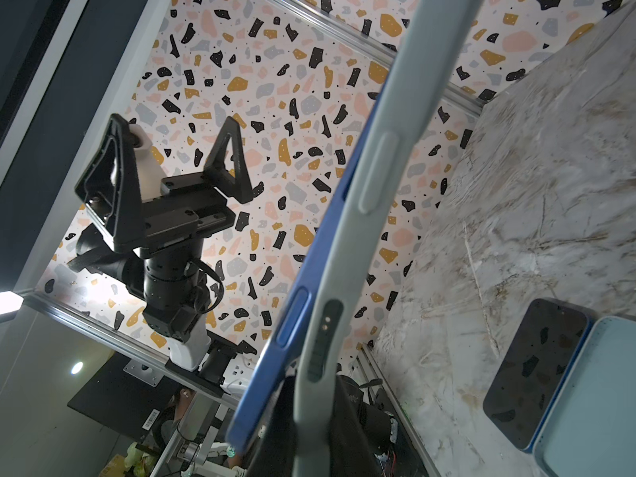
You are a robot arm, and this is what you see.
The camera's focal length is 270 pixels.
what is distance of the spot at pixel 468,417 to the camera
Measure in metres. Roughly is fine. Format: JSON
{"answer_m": 0.36}
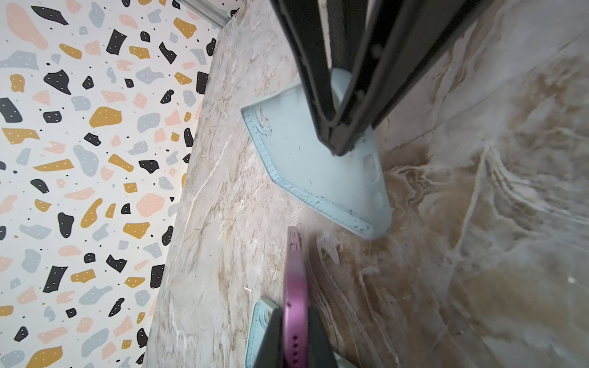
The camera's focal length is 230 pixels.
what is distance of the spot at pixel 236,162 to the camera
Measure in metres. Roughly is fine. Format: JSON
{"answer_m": 0.37}
